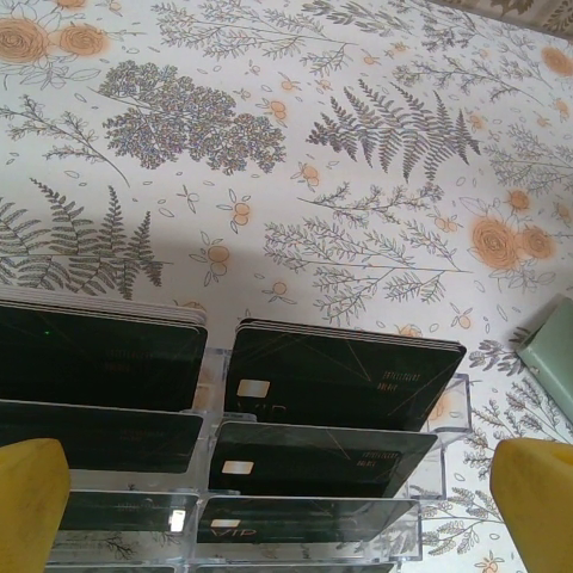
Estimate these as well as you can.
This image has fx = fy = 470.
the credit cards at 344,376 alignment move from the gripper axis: right 0.019 m; down 0.033 m
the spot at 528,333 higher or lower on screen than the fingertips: higher
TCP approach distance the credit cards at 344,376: 0.071 m
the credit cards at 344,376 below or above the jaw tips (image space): above
